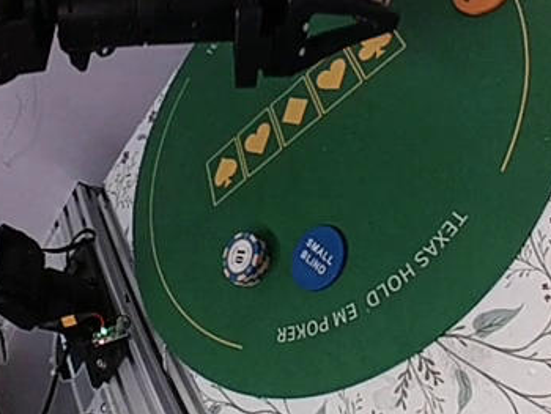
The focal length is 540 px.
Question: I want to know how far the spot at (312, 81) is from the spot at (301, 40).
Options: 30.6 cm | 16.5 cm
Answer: 16.5 cm

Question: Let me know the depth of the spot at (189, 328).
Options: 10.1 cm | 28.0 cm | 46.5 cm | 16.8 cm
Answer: 46.5 cm

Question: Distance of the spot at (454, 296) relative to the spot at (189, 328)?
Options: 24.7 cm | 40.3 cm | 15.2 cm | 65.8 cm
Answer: 24.7 cm

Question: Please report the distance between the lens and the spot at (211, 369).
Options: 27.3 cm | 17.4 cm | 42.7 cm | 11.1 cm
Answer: 42.7 cm

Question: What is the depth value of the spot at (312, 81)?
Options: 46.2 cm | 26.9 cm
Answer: 46.2 cm

